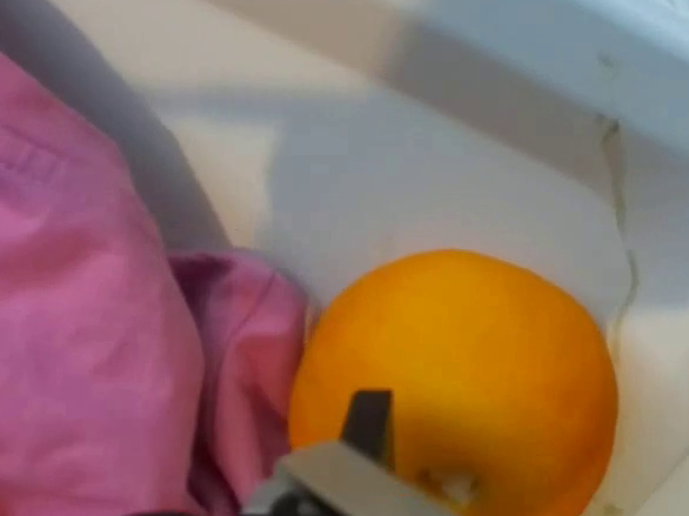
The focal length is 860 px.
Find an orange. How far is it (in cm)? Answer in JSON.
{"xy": [462, 380], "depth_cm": 19.0}
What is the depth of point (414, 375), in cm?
19.0
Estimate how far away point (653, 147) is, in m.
0.187
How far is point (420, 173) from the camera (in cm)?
19.8
